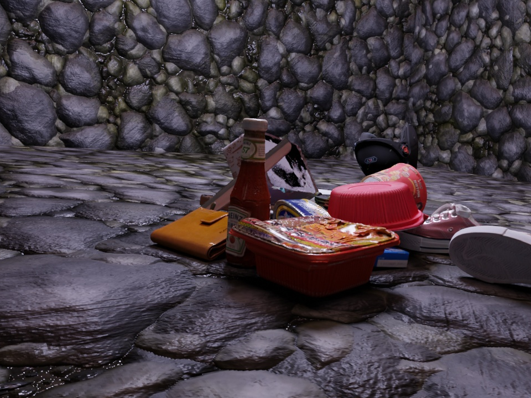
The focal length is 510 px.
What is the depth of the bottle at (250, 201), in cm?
71.2
